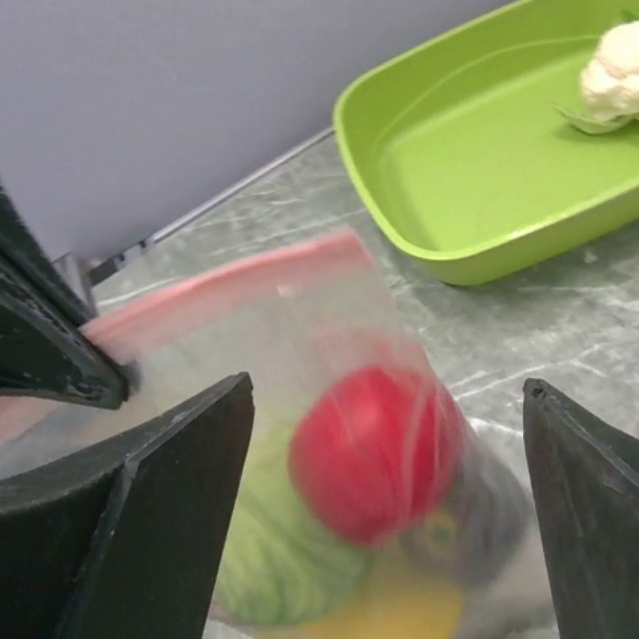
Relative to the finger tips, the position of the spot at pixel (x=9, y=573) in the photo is lower.
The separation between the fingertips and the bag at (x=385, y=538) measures 0.124 meters.
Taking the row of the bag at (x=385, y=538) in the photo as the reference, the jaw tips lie above it.
